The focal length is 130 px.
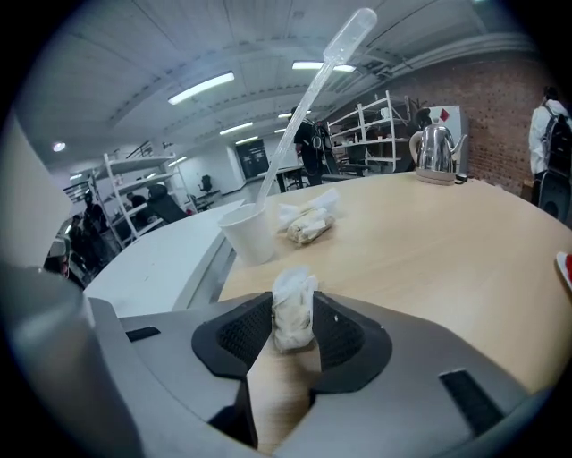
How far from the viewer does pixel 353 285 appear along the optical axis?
0.12 metres

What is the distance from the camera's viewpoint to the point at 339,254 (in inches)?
6.70

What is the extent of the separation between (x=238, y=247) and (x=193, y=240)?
0.773 ft

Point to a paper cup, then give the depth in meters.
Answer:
(248, 234), 0.162 meters

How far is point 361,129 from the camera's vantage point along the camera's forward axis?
2750 millimetres

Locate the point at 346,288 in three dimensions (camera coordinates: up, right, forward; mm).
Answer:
(-60, 54, 124)

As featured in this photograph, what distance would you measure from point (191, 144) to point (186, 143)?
0.922ft

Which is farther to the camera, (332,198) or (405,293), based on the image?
(332,198)

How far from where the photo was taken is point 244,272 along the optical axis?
0.590 ft

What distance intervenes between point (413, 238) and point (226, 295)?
26.3 cm

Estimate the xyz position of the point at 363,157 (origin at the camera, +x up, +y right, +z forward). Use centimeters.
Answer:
(166.8, 167.8, 276.5)

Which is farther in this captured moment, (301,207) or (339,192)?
(339,192)

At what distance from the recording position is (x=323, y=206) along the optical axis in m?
0.23

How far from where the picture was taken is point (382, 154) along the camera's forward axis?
2.91 m

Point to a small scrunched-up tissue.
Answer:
(294, 299)

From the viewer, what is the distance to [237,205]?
20.25 inches

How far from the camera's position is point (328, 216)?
207 millimetres

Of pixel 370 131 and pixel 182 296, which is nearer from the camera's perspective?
pixel 182 296

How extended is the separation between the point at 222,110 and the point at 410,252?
5.12 meters
